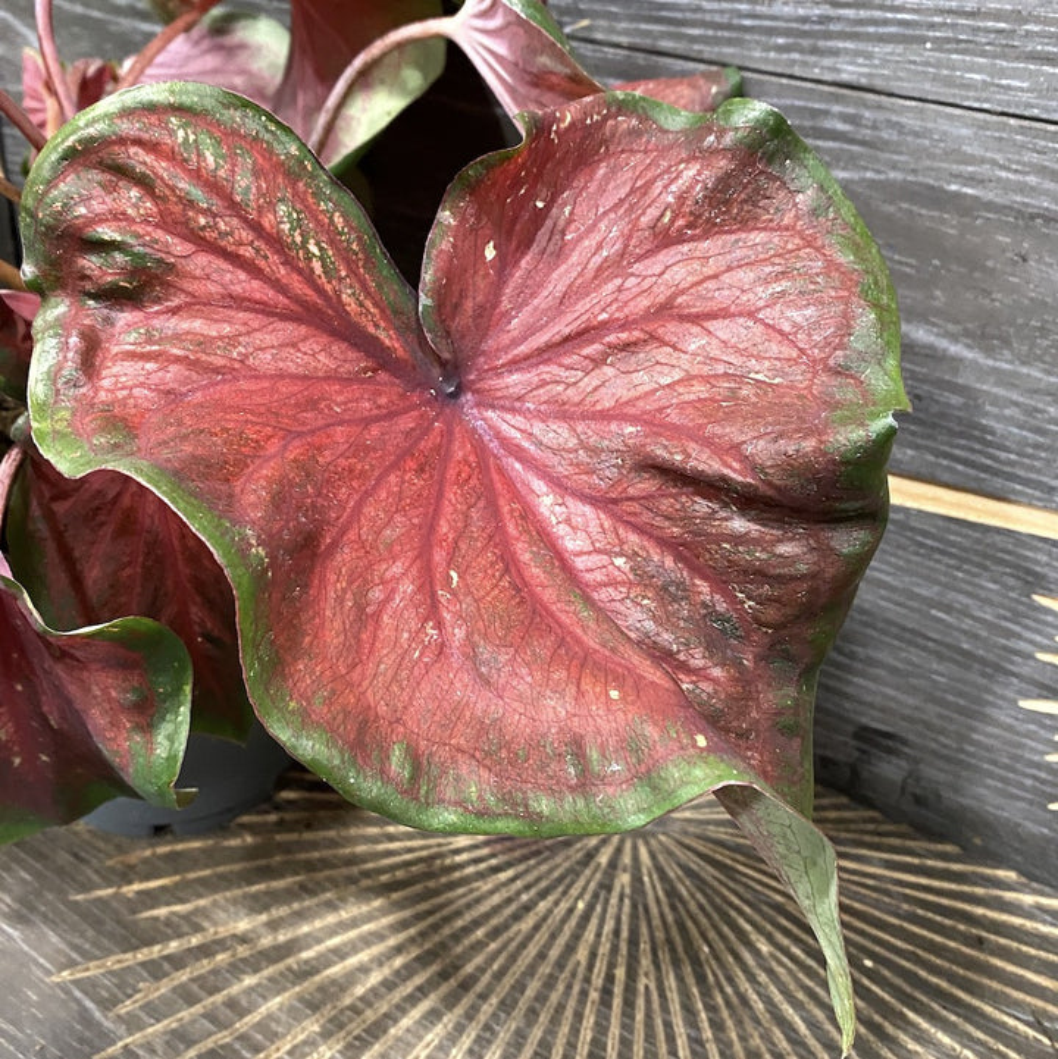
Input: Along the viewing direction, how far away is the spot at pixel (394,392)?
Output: Somewhere near 368 millimeters.
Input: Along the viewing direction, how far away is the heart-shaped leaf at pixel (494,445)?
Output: Somewhere near 371 millimeters.
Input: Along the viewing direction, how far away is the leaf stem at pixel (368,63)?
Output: Somewhere near 426 millimeters.
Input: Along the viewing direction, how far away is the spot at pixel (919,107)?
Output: Somewhere near 442 millimeters.
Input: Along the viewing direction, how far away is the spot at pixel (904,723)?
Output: Somewhere near 521 millimeters.
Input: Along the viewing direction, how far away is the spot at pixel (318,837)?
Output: Somewhere near 492 millimeters.
